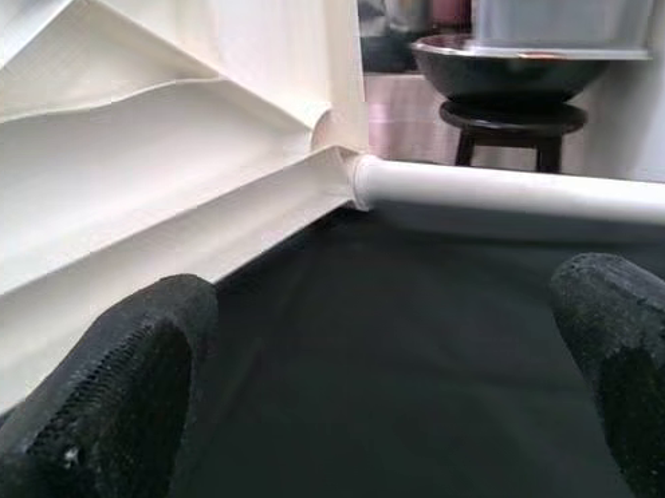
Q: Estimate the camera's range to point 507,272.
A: ~0.409 m
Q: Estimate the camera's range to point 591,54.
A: ~0.865 m
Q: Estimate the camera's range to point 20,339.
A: ~0.249 m
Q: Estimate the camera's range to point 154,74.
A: ~0.277 m
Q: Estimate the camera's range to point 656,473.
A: ~0.072 m
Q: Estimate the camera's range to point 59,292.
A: ~0.260 m
